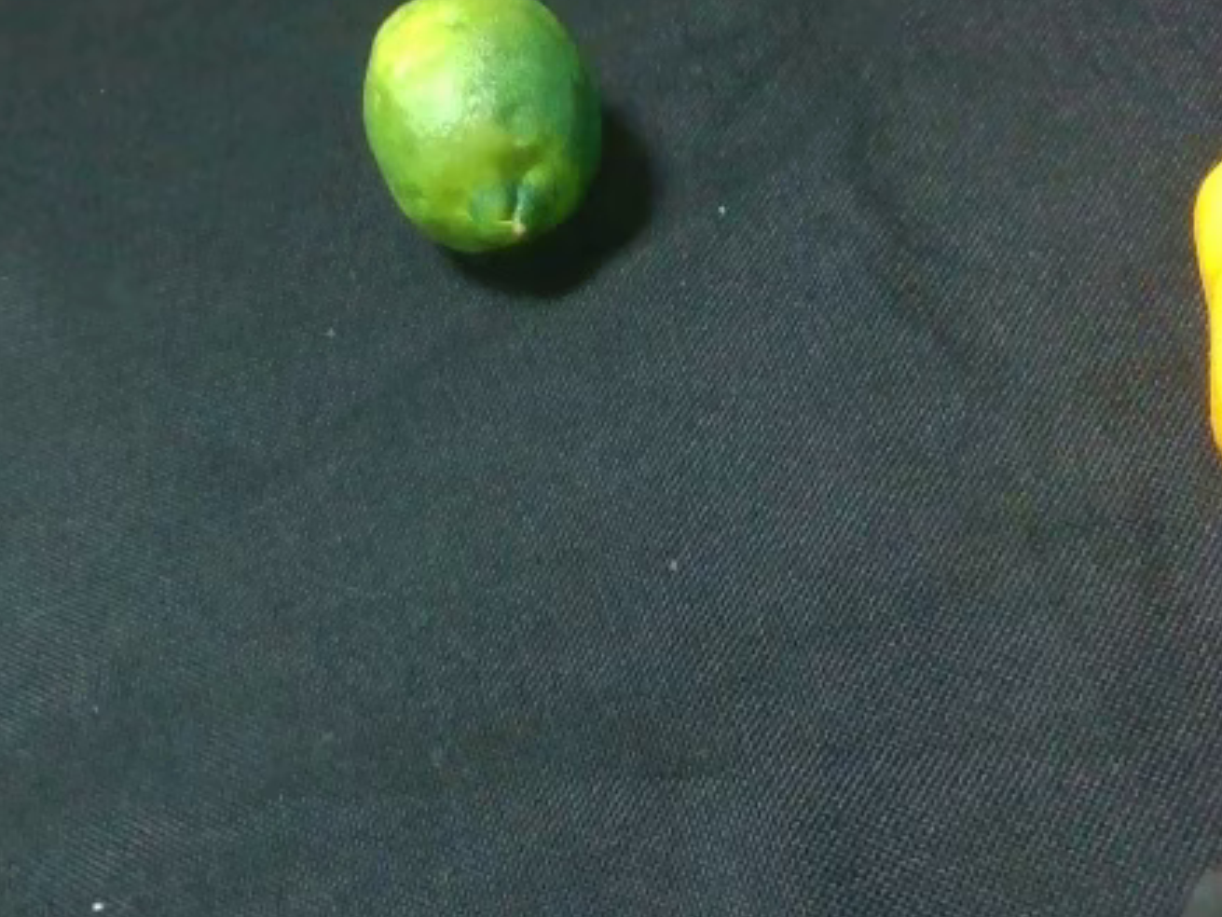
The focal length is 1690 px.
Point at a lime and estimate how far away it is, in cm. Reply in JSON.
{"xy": [482, 113], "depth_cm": 43.5}
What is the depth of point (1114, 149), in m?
0.438
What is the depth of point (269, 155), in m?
0.527
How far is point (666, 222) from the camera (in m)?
0.468
